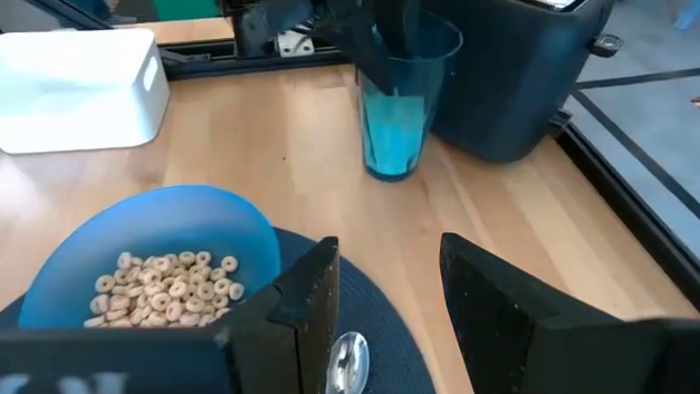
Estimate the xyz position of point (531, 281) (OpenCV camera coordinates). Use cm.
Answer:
(3.7, 1.7, 7.3)

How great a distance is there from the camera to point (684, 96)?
2013 millimetres

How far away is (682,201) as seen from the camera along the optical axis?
1.518m

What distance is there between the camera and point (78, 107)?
0.394 metres

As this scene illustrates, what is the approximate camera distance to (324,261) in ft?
0.277

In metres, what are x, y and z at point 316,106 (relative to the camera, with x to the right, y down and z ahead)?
(-0.046, -0.124, 0.496)

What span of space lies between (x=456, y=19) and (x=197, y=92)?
36.3 centimetres

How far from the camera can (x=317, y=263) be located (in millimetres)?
83

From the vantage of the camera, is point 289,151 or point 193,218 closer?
point 193,218

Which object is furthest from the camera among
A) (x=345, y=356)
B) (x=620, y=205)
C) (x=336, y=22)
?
(x=620, y=205)

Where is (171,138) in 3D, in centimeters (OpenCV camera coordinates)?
(-22.3, -7.2, 45.0)

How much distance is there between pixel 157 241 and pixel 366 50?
0.243m

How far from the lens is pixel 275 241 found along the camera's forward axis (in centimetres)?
27.8

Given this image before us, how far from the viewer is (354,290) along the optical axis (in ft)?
1.062

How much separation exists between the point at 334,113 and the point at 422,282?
261mm

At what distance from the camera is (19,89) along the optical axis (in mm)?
417

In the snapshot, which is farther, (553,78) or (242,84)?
(242,84)

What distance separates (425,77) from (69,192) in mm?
394

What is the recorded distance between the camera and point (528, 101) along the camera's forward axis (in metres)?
0.352

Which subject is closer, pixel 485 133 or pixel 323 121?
pixel 485 133

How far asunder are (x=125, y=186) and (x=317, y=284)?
40.8cm

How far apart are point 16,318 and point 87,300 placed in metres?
0.077

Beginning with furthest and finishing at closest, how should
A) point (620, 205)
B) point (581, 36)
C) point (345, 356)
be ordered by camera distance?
point (620, 205) → point (581, 36) → point (345, 356)
